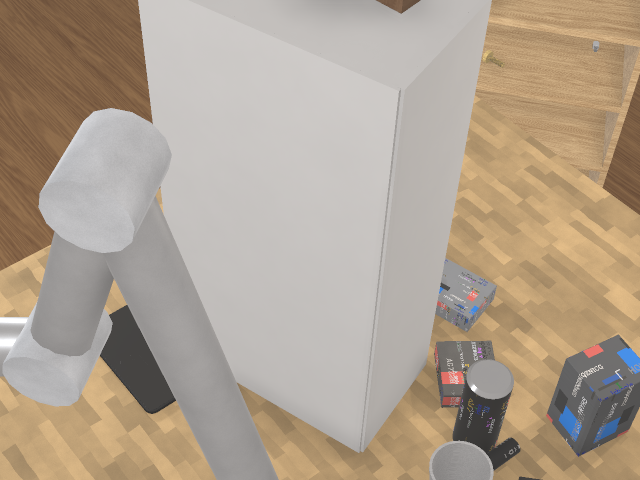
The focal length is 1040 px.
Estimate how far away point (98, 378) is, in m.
1.301
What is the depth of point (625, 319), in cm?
138.8
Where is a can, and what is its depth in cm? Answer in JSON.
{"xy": [483, 404], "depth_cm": 115.4}
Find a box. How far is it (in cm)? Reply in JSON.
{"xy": [463, 296], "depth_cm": 136.7}
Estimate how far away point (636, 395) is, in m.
1.198
